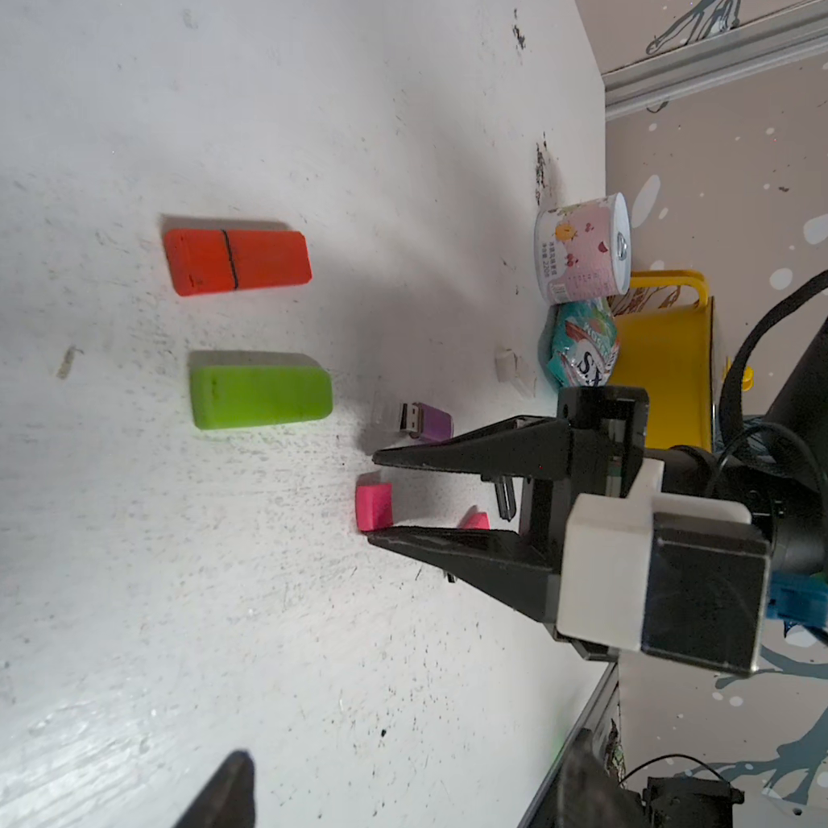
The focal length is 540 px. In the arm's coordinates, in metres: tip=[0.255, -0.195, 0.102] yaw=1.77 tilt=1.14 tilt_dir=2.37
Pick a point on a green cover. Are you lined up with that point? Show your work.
Green cover: pixel (234, 395)
Going straight down, the gripper lands at: (103, 686)
Gap right in the image ≈ 0.031 m
Gap up in the image ≈ 0.074 m
Image right, in the arm's axes = (cos(yaw), sin(yaw)) = (cos(1.77), sin(1.77)) = (-0.198, 0.980)
Image up, in the arm's axes = (-sin(yaw), cos(yaw)) = (-0.980, -0.198)
Move = gap right · image right + gap up · image up = 0.031 · (-0.198, 0.980) + 0.074 · (-0.980, -0.198) = (-0.079, 0.016) m
Goal = tip + move = (0.255, -0.195) + (-0.079, 0.016) = (0.176, -0.179) m
Distance to move = √((-0.079)² + 0.016²) = 0.081 m
Lined up (within 0.02 m)? 0.081 ≥ 0.02, so no
